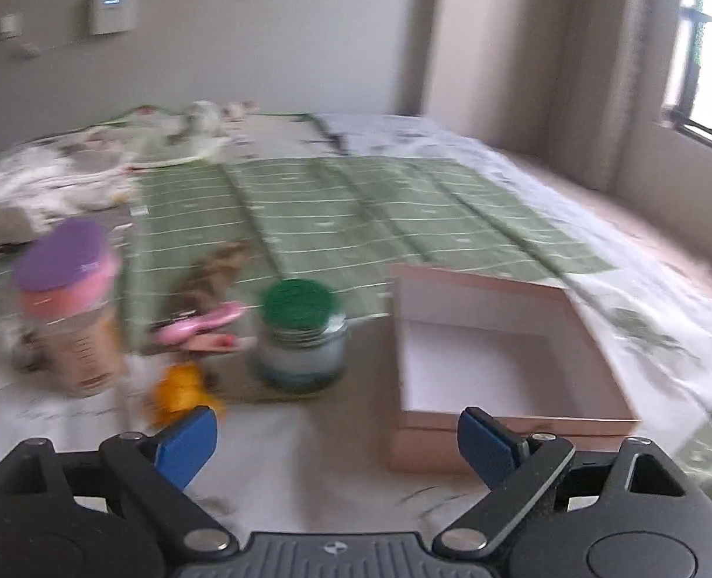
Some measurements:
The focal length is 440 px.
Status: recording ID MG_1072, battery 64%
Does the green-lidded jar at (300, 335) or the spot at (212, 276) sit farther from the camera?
the spot at (212, 276)
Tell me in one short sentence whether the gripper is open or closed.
The gripper is open.
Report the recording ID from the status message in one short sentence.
The recording ID is MG_1072.
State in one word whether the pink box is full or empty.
Empty
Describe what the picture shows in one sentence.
A gripper with blue pads faces a cloth-covered surface holding a pink box, a jar with a green lid, a container with a purple lid and several small colourful items.
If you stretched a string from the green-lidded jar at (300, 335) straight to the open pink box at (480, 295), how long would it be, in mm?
211 mm
